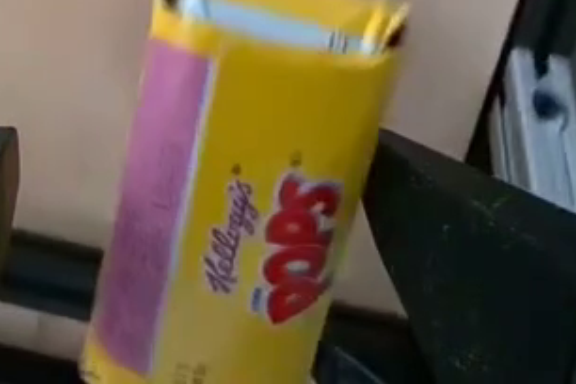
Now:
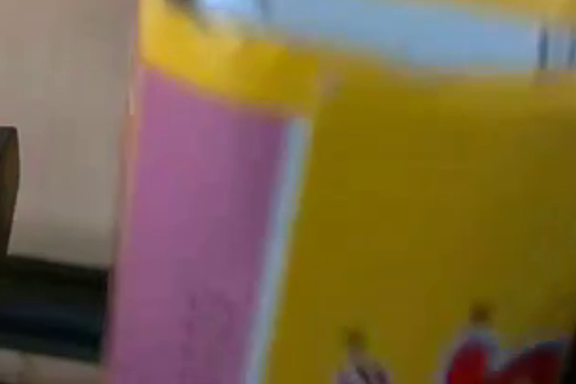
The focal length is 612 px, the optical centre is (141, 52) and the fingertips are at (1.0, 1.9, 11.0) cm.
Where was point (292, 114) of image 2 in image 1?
[211, 57]
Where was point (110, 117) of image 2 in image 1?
[119, 120]
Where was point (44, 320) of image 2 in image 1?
[58, 284]
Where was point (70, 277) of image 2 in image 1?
[83, 255]
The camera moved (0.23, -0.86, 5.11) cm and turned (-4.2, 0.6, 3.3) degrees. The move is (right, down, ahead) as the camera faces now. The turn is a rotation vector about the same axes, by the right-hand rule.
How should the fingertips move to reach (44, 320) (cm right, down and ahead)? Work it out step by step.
In image 1: (58, 284)
Lens distortion: small
Corrected for the turn = (58, 284) rotated by (4.2, -0.6, -3.3) degrees = (66, 239)
Parallax in y = 239 - 320 = -81 px
Pixels from centre = 239 - 52 = 187 px
Depth = (focal length × move down - pixels from centre × move ahead) / parallax = (612 × (-0.86) - 187 × 5.11) / (-81) = (-526.32 - 955.57) / (-81) = -1481.89 / (-81) = 18.3 cm
Right of the camera = (x - centre x) × depth / focal length = (44 - 141) × 18.3 / 612 = -2.9 cm
Down from the camera = (y - centre y) × depth / focal length = (320 - 52) × 18.3 / 612 = 8.0 cm
From the fingertips = (right, down, depth) - fingertips = (-2.9, 8.0, 18.3) - (1.0, 1.9, 11.0) = (-3.9, 6.1, 7.3) cm
Between the fingers? no
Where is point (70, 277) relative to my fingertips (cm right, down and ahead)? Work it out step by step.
In image 1: (83, 255)
Lens distortion: small
Corrected for the turn = (83, 255) rotated by (4.2, -0.6, -3.3) degrees = (88, 210)
Parallax in y = 210 - 277 = -67 px
Pixels from centre = 210 - 52 = 158 px
Depth = (focal length × move down - pixels from centre × move ahead) / parallax = (612 × (-0.86) - 158 × 5.11) / (-67) = (-526.32 - 807.38) / (-67) = -1333.7 / (-67) = 19.9 cm
Right of the camera = (x - centre x) × depth / focal length = (70 - 141) × 19.9 / 612 = -2.3 cm
Down from the camera = (y - centre y) × depth / focal length = (277 - 52) × 19.9 / 612 = 7.3 cm
From the fingertips = (right, down, depth) - fingertips = (-2.3, 7.3, 19.9) - (1.0, 1.9, 11.0) = (-3.3, 5.4, 8.9) cm
Between the fingers? no
